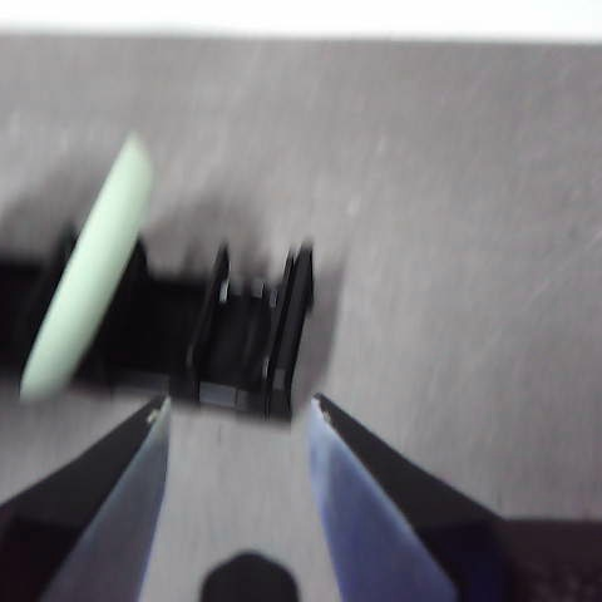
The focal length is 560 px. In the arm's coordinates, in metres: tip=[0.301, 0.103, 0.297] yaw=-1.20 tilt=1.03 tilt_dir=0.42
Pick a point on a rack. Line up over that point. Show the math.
Rack: at (231, 345)
Where the gripper would land: below the image
Error right in the image: about -0.028 m
Error up in the image: about 0.189 m
Image right, in the arm's axes = (cos(yaw), sin(yaw)) = (cos(-1.20), sin(-1.20)) = (0.362, -0.932)
Image up, in the arm's axes = (-sin(yaw), cos(yaw)) = (0.932, 0.362)
Move = error right * image right + error up * image up = -0.028 * (0.362, -0.932) + 0.189 * (0.932, 0.362) = (0.166, 0.095) m
Target = tip + move = (0.301, 0.103) + (0.166, 0.095) = (0.467, 0.198) m
Length of the move = sqrt(0.166^2 + 0.095^2) = 0.191 m
Lined up already (within 0.02 m)? 0.191 >= 0.02, so no
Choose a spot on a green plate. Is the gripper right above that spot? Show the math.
Green plate: at (88, 294)
Where the gripper would land: below the image
Error right in the image: about -0.096 m
Error up in the image: about 0.137 m
Image right, in the arm's axes = (cos(yaw), sin(yaw)) = (cos(-1.20), sin(-1.20)) = (0.362, -0.932)
Image up, in the arm's axes = (-sin(yaw), cos(yaw)) = (0.932, 0.362)
Move = error right * image right + error up * image up = -0.096 * (0.362, -0.932) + 0.137 * (0.932, 0.362) = (0.093, 0.139) m
Target = tip + move = (0.301, 0.103) + (0.093, 0.139) = (0.394, 0.242) m
Length of the move = sqrt(0.093^2 + 0.139^2) = 0.167 m
Lined up (within 0.02 m)? 0.167 >= 0.02, so no
